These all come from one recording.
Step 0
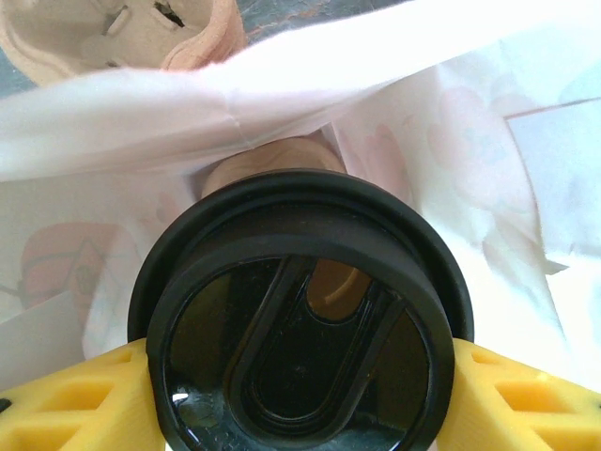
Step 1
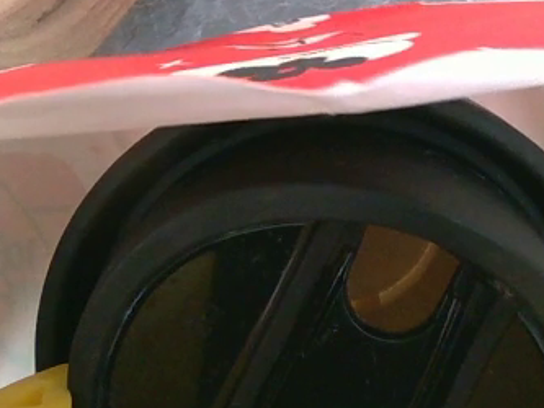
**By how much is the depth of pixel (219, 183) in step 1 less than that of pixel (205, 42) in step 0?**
100 mm.

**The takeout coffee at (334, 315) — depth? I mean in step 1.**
84 mm.

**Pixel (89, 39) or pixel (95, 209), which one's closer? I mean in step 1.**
Pixel (95, 209).

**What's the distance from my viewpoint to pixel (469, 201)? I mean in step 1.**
77 mm.

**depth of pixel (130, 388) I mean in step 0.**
72 mm.

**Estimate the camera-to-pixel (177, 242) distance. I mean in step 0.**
90 mm.

